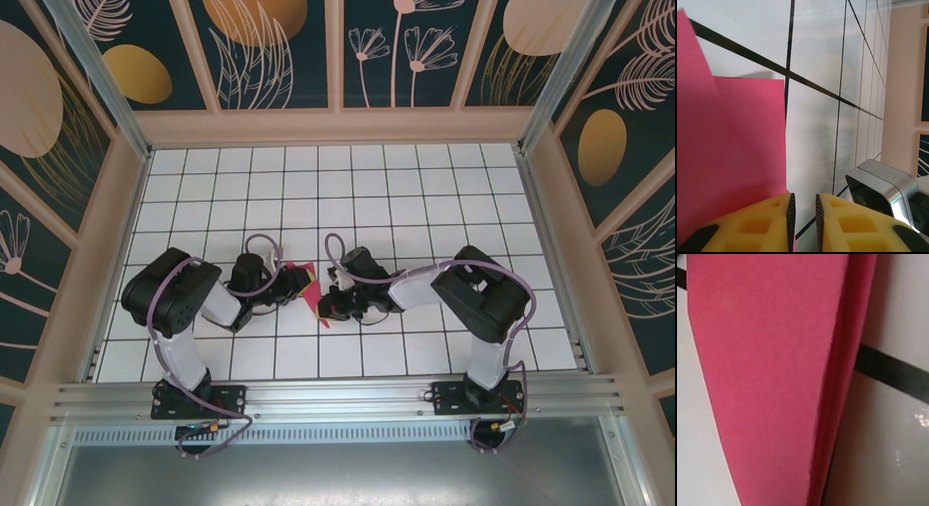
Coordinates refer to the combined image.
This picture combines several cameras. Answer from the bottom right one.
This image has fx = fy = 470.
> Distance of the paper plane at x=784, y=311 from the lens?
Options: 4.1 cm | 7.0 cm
7.0 cm
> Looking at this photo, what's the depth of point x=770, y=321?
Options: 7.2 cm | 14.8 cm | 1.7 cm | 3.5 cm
7.2 cm
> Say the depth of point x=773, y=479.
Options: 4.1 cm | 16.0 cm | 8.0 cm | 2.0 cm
8.0 cm
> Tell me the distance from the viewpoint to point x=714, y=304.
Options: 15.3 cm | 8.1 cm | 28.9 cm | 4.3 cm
8.1 cm
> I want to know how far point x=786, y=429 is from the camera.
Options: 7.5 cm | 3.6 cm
7.5 cm
